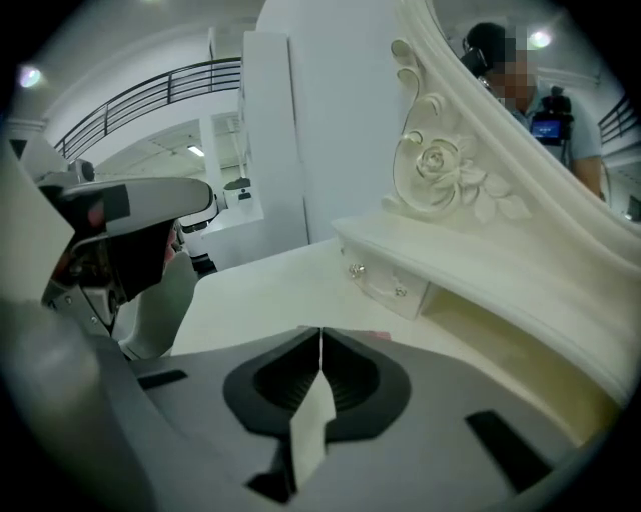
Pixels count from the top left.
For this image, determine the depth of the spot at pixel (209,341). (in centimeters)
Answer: 15.4
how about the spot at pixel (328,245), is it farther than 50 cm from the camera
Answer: no
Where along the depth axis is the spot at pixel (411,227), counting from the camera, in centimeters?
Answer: 20.6
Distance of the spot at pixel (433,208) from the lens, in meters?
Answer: 0.192
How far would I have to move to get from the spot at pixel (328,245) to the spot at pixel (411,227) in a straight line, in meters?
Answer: 0.211
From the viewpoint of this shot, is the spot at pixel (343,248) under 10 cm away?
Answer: no
